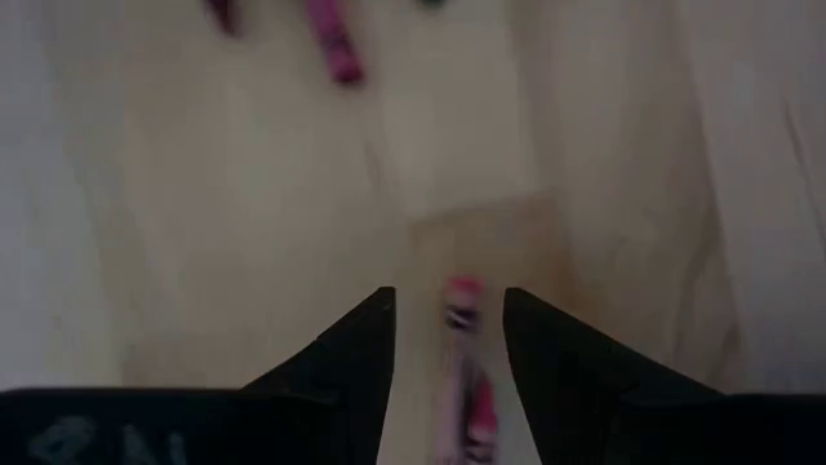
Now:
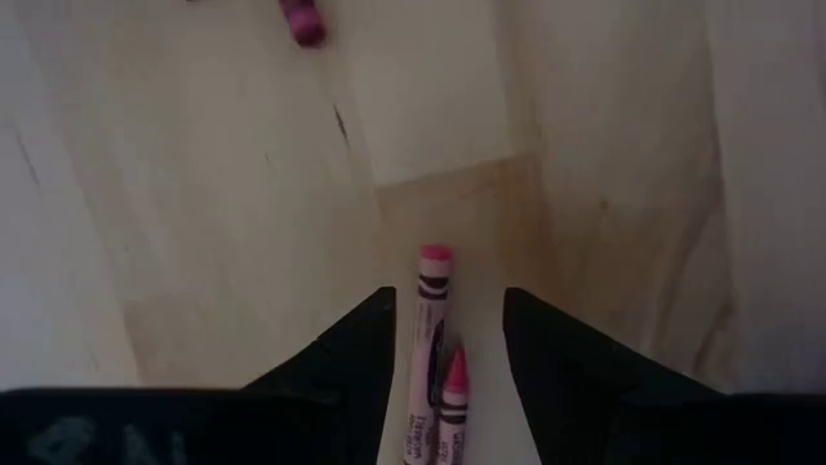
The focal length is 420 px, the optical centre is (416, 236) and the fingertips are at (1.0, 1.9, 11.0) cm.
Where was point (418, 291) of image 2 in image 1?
[446, 320]
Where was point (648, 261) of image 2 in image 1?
[660, 291]
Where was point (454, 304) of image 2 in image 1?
[481, 336]
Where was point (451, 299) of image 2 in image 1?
[479, 331]
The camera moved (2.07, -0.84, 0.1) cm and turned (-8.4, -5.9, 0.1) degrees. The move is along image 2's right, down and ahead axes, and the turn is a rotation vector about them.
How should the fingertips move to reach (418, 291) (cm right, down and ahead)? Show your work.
Same point in image 1: (446, 320)
Lens distortion: small
Corrected for the turn = (446, 320) rotated by (8.4, 5.9, -0.1) degrees = (489, 258)
Disparity in x = 489 − 418 = 71 px
Pixels from centre = 489 − 416 = 73 px
Depth = (focal length × move right − pixels from centre × move ahead) / disparity = (420 × 2.07 − 73 × 0.1) / 71 = (869.4 − 7.3) / 71 = 862.1 / 71 = 12.1 cm
Right of the camera = (x − centre x) × depth / focal length = (418 − 416) × 12.1 / 420 = 0.1 cm
Down from the camera = (y − centre y) × depth / focal length = (291 − 236) × 12.1 / 420 = 1.6 cm
Offset = (right, down, depth) − fingertips = (0.1, 1.6, 12.1) − (1.0, 1.9, 11.0) = (-0.9, -0.3, 1.1) cm
Between the fingers? maybe
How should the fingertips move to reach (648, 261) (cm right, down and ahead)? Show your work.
Same point in image 1: (660, 291)
Lens distortion: small
Corrected for the turn = (660, 291) rotated by (8.4, 5.9, -0.1) degrees = (719, 230)
Disparity in x = 719 − 648 = 71 px
Pixels from centre = 719 − 416 = 303 px
Depth = (focal length × move right − pixels from centre × move ahead) / disparity = (420 × 2.07 − 303 × 0.1) / 71 = (869.4 − 30.3) / 71 = 839.1 / 71 = 11.8 cm
Right of the camera = (x − centre x) × depth / focal length = (648 − 416) × 11.8 / 420 = 6.5 cm
Down from the camera = (y − centre y) × depth / focal length = (261 − 236) × 11.8 / 420 = 0.7 cm
Offset = (right, down, depth) − fingertips = (6.5, 0.7, 11.8) − (1.0, 1.9, 11.0) = (5.5, -1.2, 0.8) cm
Between the fingers? no
